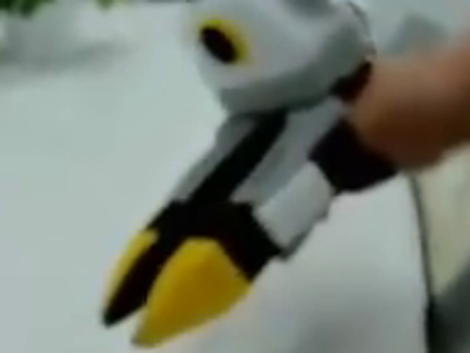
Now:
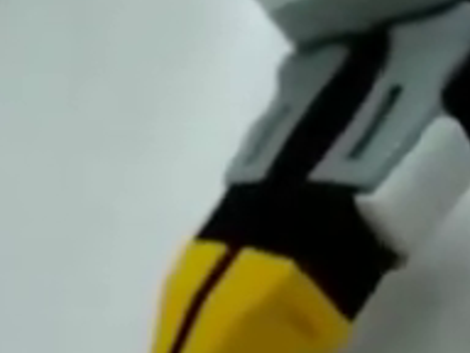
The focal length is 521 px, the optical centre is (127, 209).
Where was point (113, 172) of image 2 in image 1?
[111, 234]
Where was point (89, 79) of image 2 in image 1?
[100, 165]
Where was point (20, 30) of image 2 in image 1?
[49, 117]
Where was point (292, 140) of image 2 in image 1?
moved
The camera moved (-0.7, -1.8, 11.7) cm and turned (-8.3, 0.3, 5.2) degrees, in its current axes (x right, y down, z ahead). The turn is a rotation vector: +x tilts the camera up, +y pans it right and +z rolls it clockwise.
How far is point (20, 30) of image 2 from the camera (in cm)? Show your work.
Same point in image 1: (49, 117)
Lens distortion: too large to triangulate
Depth ≈ 45.9 cm
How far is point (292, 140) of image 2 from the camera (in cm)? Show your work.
Same point in image 1: it moved, so can't triangulate
Depth ≈ 14.9 cm
